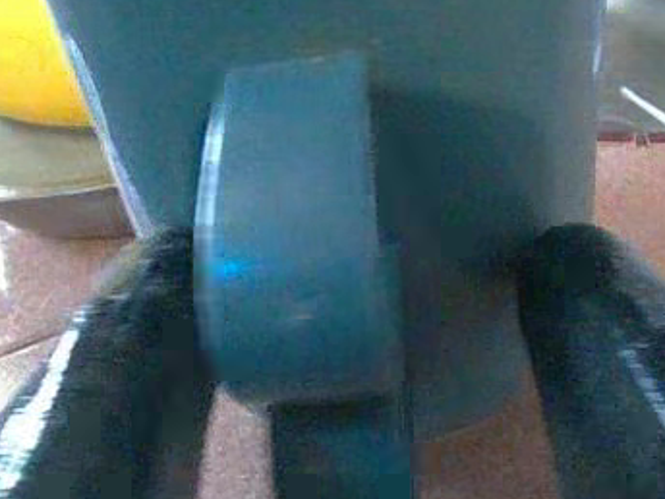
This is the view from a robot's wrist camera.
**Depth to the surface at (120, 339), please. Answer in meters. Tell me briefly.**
In camera coordinates, the surface at (120, 339) has a depth of 0.074m.

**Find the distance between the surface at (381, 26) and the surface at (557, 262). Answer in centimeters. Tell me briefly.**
The segment joining the surface at (381, 26) and the surface at (557, 262) has a length of 3.4cm.

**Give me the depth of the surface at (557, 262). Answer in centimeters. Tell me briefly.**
The range from the camera to the surface at (557, 262) is 9.1cm.

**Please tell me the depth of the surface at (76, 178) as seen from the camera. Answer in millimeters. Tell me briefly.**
Relative to the camera, the surface at (76, 178) sits at a depth of 200mm.

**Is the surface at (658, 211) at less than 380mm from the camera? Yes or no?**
yes

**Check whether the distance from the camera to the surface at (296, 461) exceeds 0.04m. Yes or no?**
yes

